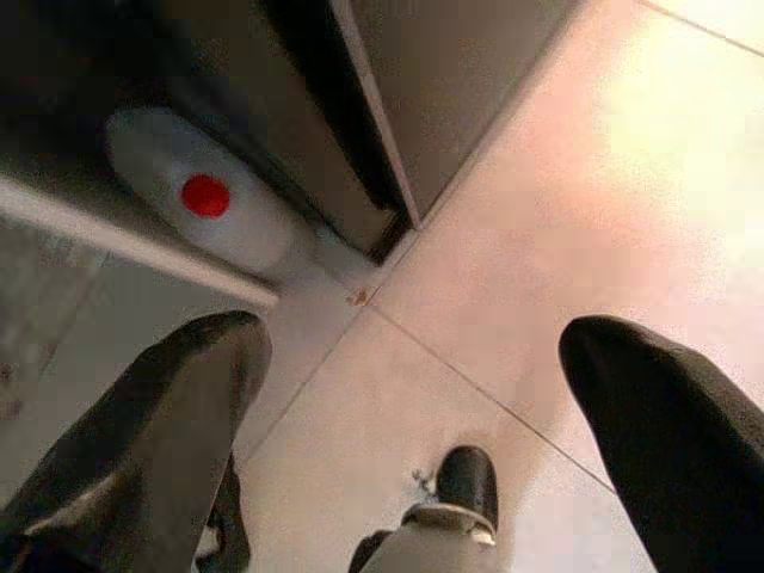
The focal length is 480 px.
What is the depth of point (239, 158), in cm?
49.3
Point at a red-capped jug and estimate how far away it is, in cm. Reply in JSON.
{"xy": [215, 210], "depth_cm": 47.2}
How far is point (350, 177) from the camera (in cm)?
42.7
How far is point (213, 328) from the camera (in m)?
0.084
